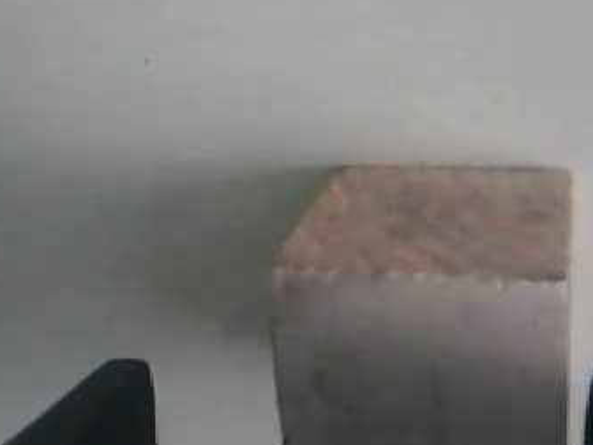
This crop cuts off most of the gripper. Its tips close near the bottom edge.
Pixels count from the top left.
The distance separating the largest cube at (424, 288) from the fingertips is 0.9 inches.
